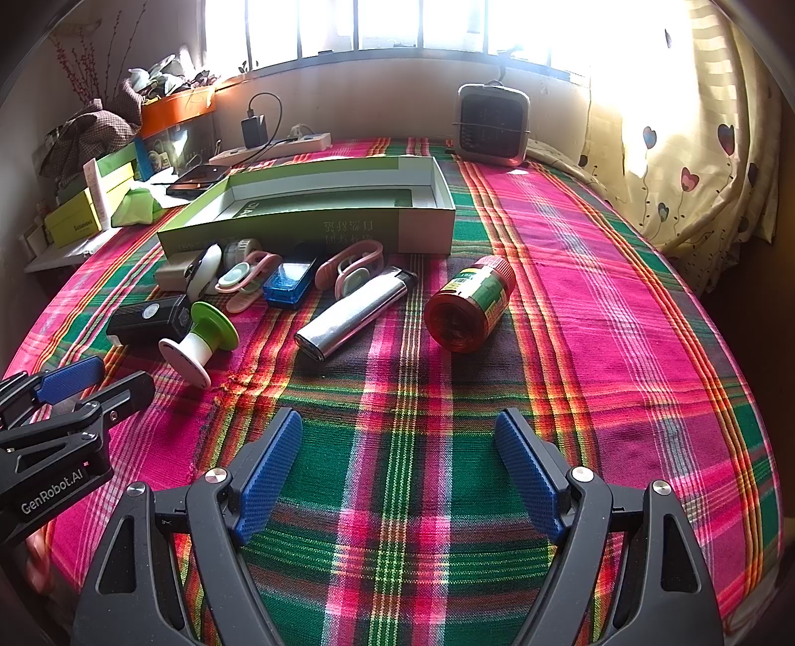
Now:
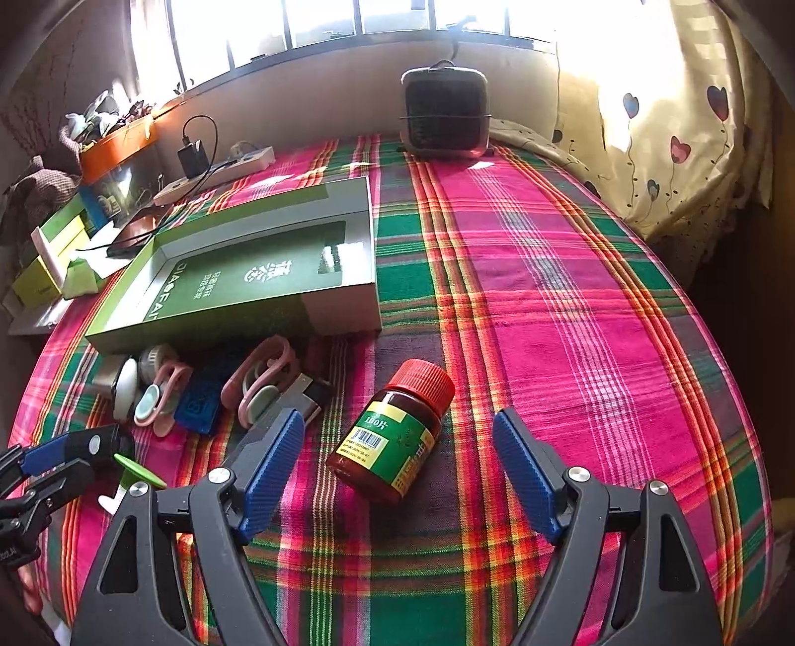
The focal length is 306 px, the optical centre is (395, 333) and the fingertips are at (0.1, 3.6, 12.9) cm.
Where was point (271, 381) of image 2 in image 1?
[365, 265]
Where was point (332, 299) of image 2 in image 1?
[418, 218]
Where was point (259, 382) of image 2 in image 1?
[355, 265]
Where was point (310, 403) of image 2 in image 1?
[399, 283]
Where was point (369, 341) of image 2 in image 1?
[441, 259]
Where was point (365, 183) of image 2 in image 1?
[432, 161]
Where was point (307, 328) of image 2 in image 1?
[391, 241]
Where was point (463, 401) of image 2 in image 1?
[517, 301]
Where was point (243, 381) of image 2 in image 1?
[338, 265]
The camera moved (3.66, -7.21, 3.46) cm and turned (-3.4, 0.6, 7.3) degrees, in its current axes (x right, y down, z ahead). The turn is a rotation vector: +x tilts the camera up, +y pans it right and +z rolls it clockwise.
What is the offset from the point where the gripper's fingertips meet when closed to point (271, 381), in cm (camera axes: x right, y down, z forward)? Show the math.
Match in image 1: (365, 265)
Lens distortion: small
With the camera's turn undone = (365, 265) rotated by (3.4, -0.6, -7.3) degrees = (352, 250)
Parallax in y = 250 - 381 = -131 px
Pixels from centre = 250 - 333 = -83 px
Depth = (focal length * move down - pixels from centre * move ahead) / parallax = (306 * (-7.21) - (-83) * 3.46) / (-131) = (-2206.26 - (-287.18)) / (-131) = -1919.08 / (-131) = 14.6 cm
Right of the camera ~ -6.4 cm
Down from the camera ~ 2.5 cm
From the fingertips = (right, down, depth) - fingertips = (-6.4, 2.5, 14.6) - (0.1, 3.6, 12.9) = (-6.5, -1.1, 1.7) cm
Would closing now pinch that exact spot? no
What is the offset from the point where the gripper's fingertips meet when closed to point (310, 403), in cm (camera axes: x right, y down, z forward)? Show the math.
Match in image 1: (399, 283)
Lens distortion: small
With the camera's turn undone = (399, 283) rotated by (3.4, -0.6, -7.3) degrees = (388, 264)
Parallax in y = 264 - 403 = -139 px
Pixels from centre = 264 - 333 = -69 px
Depth = (focal length * move down - pixels from centre * move ahead) / parallax = (306 * (-7.21) - (-69) * 3.46) / (-139) = (-2206.26 - (-238.74)) / (-139) = -1967.52 / (-139) = 14.2 cm
Right of the camera ~ -4.1 cm
Down from the camera ~ 3.4 cm
From the fingertips = (right, down, depth) - fingertips = (-4.1, 3.4, 14.2) - (0.1, 3.6, 12.9) = (-4.2, -0.2, 1.3) cm
Would closing now pinch that exact spot? maybe
